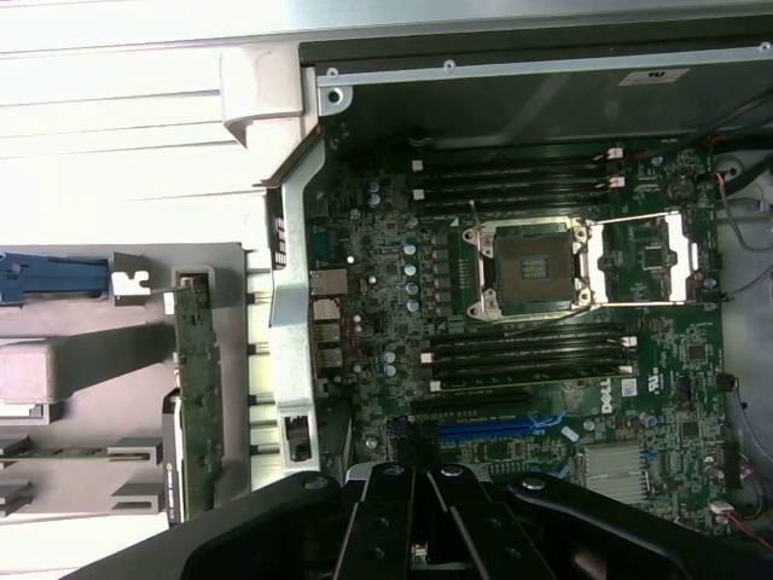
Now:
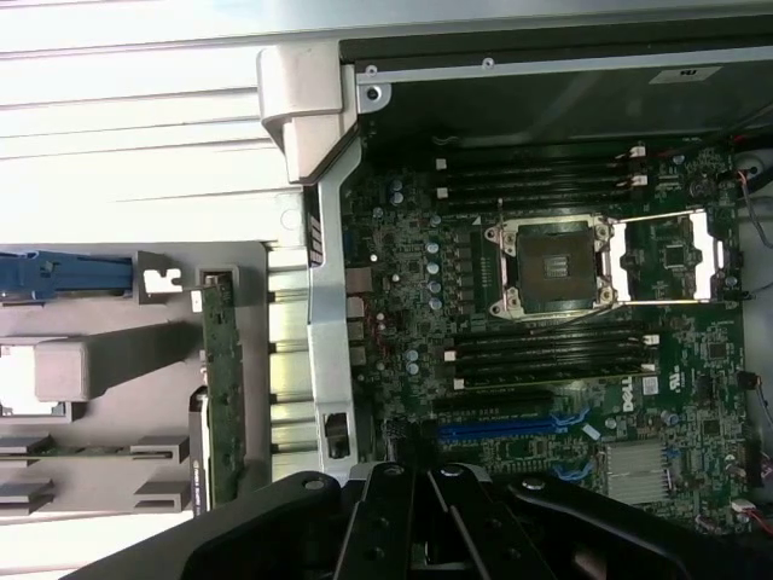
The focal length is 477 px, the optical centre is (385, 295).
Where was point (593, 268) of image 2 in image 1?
[571, 270]
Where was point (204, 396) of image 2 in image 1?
[177, 398]
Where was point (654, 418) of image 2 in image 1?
[632, 420]
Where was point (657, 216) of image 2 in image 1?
[634, 218]
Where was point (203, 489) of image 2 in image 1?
[176, 491]
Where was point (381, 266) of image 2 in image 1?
[358, 268]
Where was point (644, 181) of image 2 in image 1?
[621, 183]
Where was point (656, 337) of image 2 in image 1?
[634, 339]
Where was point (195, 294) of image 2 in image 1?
[167, 296]
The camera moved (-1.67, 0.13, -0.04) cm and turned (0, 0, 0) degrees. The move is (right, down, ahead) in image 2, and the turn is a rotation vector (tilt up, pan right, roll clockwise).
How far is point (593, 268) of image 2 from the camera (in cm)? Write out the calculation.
Same point in image 1: (571, 270)
Lens distortion: small
Corrected for the turn = (571, 270) rotated by (0, 0, 0) degrees = (571, 270)
Shift in x = 571 - 593 = -22 px
Pixels from centre = 571 - 385 = 186 px
Depth = (focal length * move right - pixels from centre * move ahead) / shift = (477 * (-1.67) - 186 * (-0.04)) / (-22) = (-796.59 - (-7.44)) / (-22) = -789.15 / (-22) = 35.9 cm
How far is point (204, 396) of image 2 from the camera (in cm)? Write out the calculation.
Same point in image 1: (177, 398)
Lens distortion: small
Corrected for the turn = (177, 398) rotated by (0, 0, 0) degrees = (177, 398)
Shift in x = 177 - 204 = -27 px
Pixels from centre = 177 - 385 = -208 px
Depth = (focal length * move right - pixels from centre * move ahead) / shift = (477 * (-1.67) - (-208) * (-0.04)) / (-27) = (-796.59 - 8.32) / (-27) = -804.91 / (-27) = 29.8 cm
